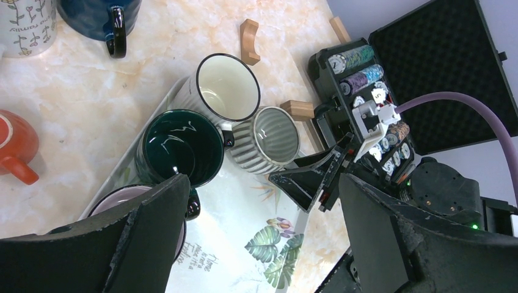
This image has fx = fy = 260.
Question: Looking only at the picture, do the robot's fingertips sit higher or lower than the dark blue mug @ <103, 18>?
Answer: lower

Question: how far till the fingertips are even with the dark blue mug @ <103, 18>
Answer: approx. 22.6cm

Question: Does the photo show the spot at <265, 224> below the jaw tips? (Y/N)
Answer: Y

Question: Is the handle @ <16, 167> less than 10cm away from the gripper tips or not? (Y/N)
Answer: N

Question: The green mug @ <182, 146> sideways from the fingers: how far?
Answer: left: 11.1cm

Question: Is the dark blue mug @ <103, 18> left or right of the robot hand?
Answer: left

